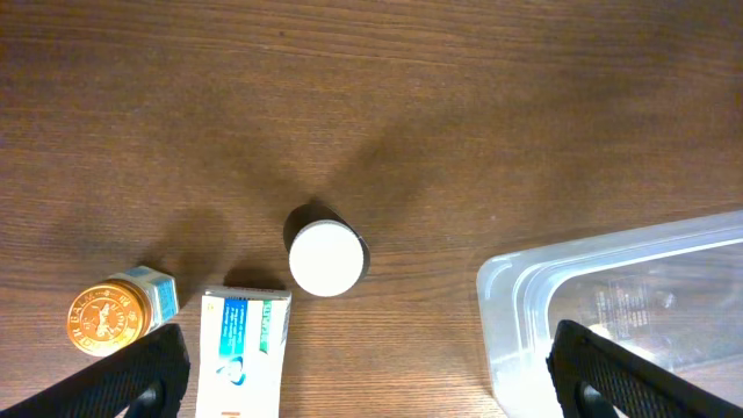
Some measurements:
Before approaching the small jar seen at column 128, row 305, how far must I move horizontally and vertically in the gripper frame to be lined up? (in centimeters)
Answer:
Left 12.9 cm, then down 6.0 cm
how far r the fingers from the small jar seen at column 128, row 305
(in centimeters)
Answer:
Approximately 16.5 cm
